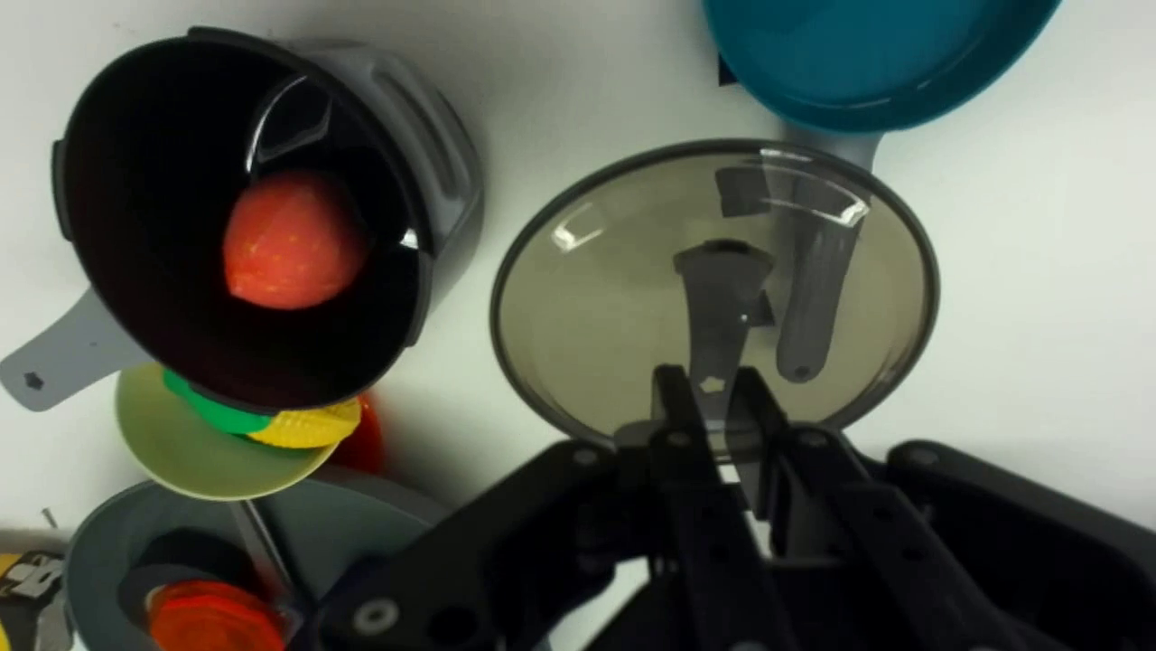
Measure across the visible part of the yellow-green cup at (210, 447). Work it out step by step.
Actual size ≈ 7.0 cm
Edge pixels: (115, 405), (291, 484)
Apparent size = sqrt((291 - 115)^2 + (484 - 405)^2) = 193 px
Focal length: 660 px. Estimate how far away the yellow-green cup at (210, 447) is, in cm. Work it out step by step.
Distance from the camera = focal length * actual size / apparent size = 660 * 7.0 / 193 = 23.9 cm
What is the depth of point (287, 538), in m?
0.35
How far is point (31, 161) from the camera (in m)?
0.28
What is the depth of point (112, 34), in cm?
25.7
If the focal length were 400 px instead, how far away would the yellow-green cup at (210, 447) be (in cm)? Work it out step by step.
Distance from the camera = focal length * actual size / apparent size = 400 * 7.0 / 193 = 14.5 cm
